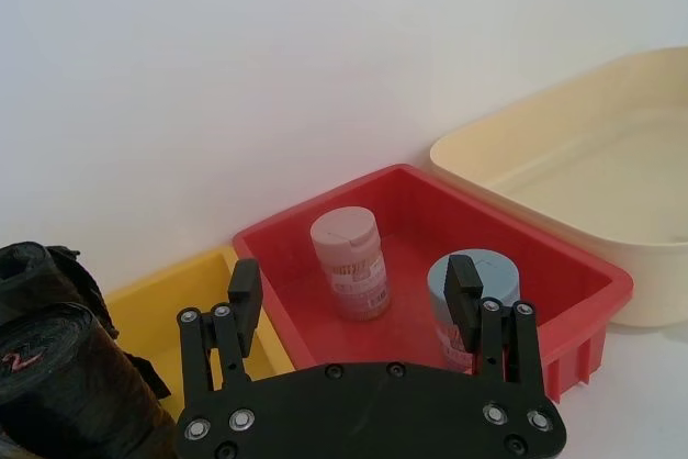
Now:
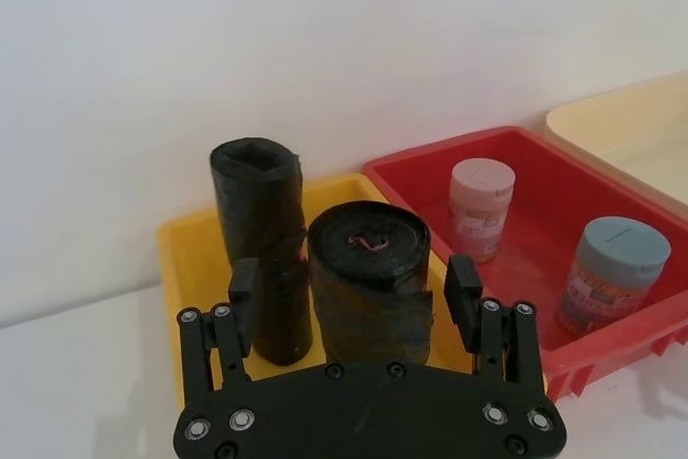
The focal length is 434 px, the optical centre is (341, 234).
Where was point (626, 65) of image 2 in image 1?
[509, 81]
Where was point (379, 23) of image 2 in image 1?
[199, 95]
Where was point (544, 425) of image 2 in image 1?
on the gripper
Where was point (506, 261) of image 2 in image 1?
[400, 313]
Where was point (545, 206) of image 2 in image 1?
[442, 243]
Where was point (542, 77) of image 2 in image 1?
[415, 111]
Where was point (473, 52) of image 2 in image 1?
[322, 101]
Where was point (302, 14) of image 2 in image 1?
[105, 104]
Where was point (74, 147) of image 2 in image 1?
out of view
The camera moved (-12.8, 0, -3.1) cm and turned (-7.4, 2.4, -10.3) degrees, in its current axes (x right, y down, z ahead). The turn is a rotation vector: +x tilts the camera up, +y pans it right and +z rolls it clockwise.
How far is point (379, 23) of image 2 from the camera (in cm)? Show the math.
In image 1: (199, 95)
Lens distortion: small
Corrected for the turn = (199, 95) rotated by (7.4, -2.4, 10.3) degrees = (204, 1)
Disparity in x = 204 - 379 = -175 px
Pixels from centre = 204 - 341 = -137 px
Depth = (focal length × move right - pixels from centre × move ahead) / disparity = (434 × (-12.8) - (-137) × (-3.1)) / (-175) = (-5555.2 - 424.7) / (-175) = -5979.9 / (-175) = 34.2 cm
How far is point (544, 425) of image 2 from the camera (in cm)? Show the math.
In image 1: it moves with the camera, so can't triangulate
Depth ≈ 10.3 cm
